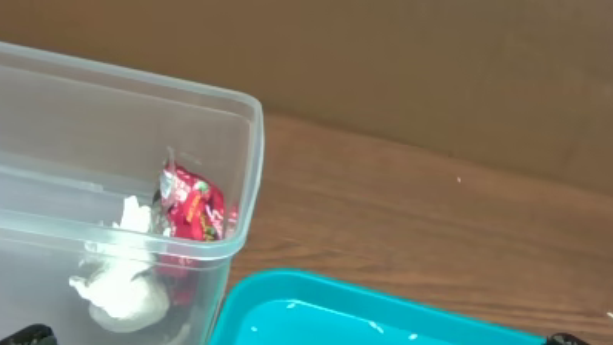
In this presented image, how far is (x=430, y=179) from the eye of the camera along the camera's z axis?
22.24 inches

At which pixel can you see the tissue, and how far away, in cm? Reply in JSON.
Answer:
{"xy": [127, 290], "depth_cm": 26.2}

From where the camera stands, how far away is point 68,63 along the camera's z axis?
0.35 m

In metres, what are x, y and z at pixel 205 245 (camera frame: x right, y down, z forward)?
(-0.043, 0.031, 0.215)

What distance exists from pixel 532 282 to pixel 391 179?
17.4cm

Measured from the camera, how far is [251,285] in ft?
1.08

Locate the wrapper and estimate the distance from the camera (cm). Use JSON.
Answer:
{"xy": [194, 200], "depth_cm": 37.0}

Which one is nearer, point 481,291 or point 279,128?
point 481,291

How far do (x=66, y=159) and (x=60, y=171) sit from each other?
0.01m

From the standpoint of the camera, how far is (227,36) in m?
0.59

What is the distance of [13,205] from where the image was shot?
358 millimetres

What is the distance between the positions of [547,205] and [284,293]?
0.38 metres

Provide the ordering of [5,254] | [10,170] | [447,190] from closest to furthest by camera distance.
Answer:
1. [5,254]
2. [10,170]
3. [447,190]

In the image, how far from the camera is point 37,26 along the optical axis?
60.1 centimetres

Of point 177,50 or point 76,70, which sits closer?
point 76,70

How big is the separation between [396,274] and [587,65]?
368 millimetres

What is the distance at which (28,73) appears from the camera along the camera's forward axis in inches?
13.76

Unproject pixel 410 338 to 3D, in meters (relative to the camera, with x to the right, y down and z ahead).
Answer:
(0.071, 0.113, 0.341)

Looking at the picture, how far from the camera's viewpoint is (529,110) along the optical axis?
606mm
